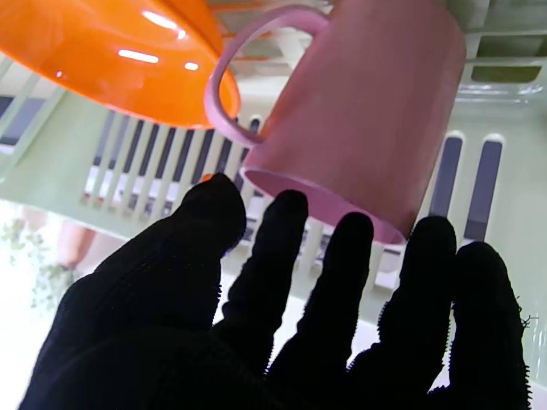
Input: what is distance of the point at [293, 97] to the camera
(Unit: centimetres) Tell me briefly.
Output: The point at [293, 97] is at a depth of 12.1cm.
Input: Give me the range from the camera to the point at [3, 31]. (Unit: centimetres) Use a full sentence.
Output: The point at [3, 31] has a depth from the camera of 17.6cm.
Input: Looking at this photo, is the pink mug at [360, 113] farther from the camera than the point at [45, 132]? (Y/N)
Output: N
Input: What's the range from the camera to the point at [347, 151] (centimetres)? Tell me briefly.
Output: The camera is separated from the point at [347, 151] by 10.4cm.
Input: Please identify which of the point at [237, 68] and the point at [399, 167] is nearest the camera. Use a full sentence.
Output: Comparing the point at [237, 68] and the point at [399, 167], the smaller distance from the camera belongs to the point at [399, 167].
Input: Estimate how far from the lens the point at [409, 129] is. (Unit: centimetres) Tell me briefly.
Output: The point at [409, 129] lies at roughly 10.8cm from the camera.
